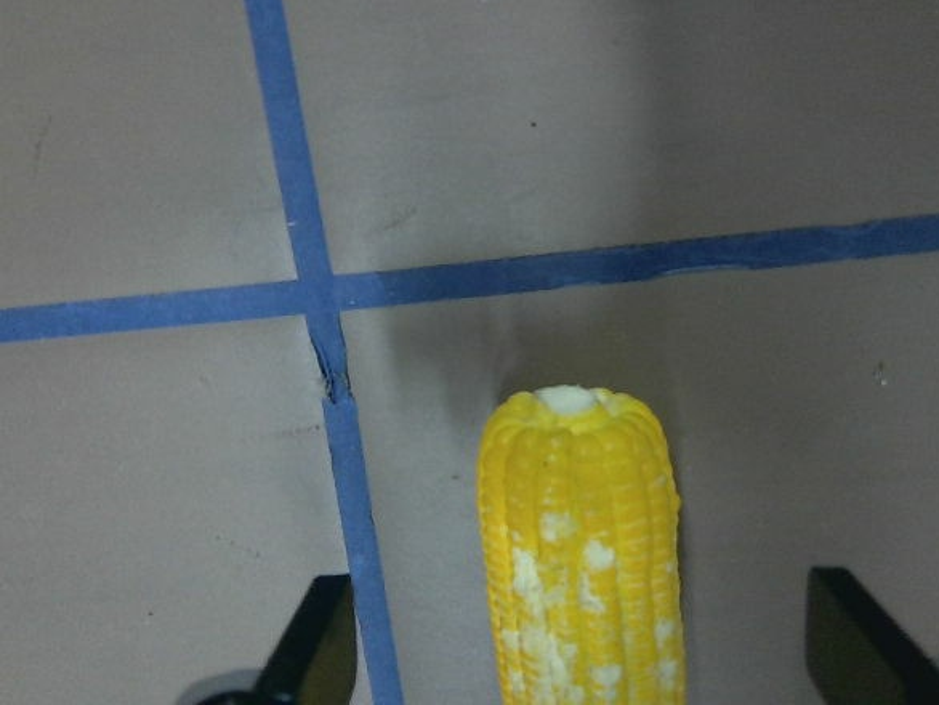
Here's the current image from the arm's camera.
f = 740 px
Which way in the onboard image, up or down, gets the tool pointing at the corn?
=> Up
